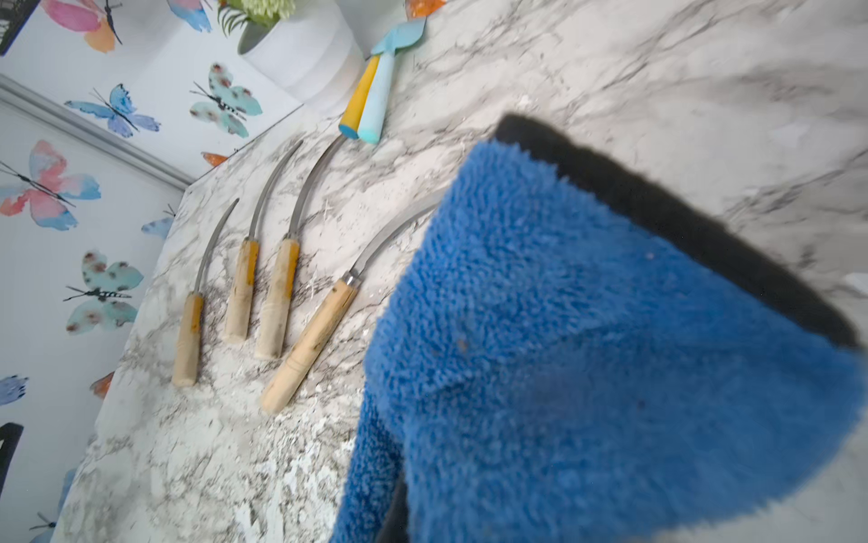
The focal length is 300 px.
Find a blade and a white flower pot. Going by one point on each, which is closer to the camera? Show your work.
Blade: pixel (426, 202), depth ≈ 27.4 cm
White flower pot: pixel (305, 53), depth ≈ 33.7 cm
Compare the depths: 27.4 < 33.7
Closer to the camera: blade
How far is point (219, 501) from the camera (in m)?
0.289
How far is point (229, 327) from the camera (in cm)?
34.3
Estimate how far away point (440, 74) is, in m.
0.334
